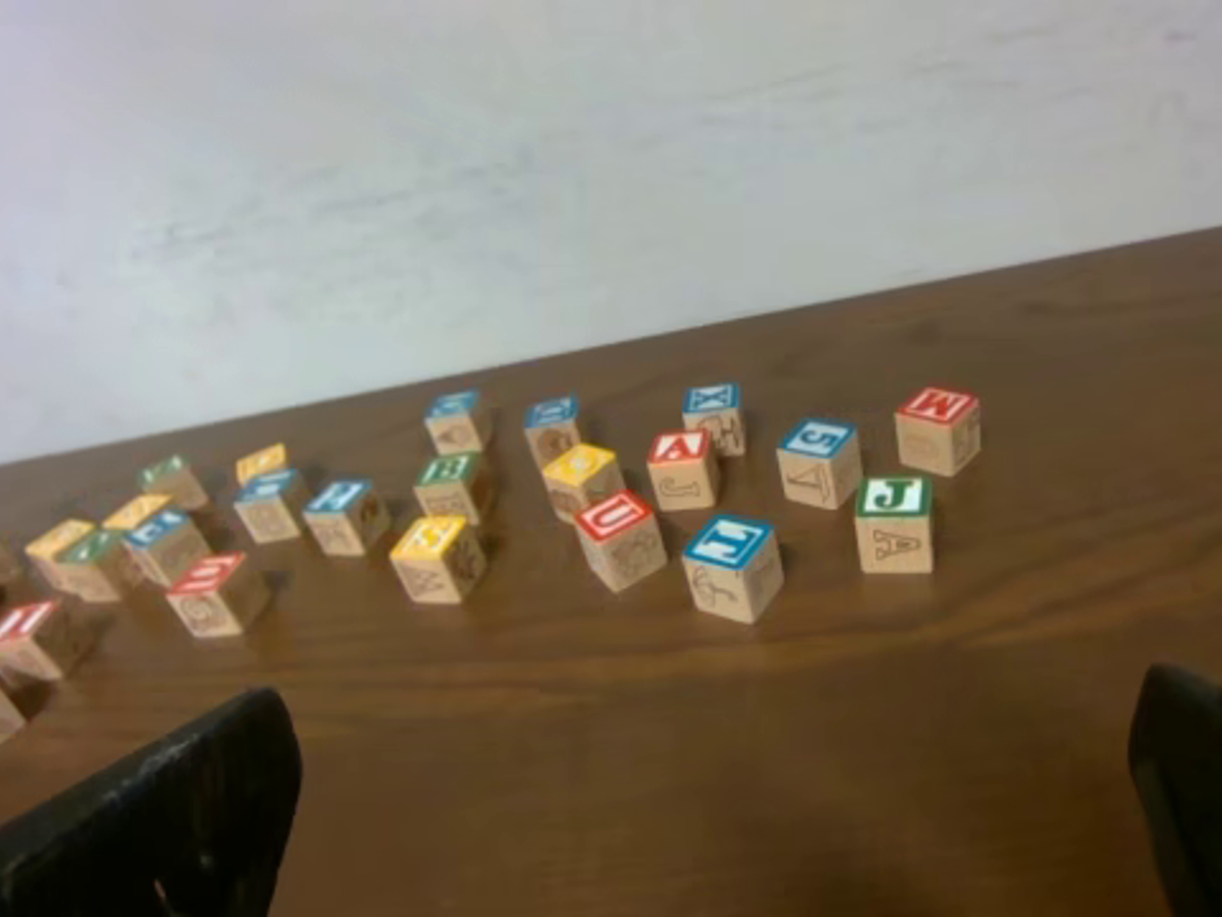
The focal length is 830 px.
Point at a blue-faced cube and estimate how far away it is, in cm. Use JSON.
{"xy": [350, 520], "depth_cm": 44.5}
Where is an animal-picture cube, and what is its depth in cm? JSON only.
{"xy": [818, 457], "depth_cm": 38.9}
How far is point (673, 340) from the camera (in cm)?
61.4
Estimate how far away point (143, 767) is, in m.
0.074
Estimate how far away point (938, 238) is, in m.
0.588
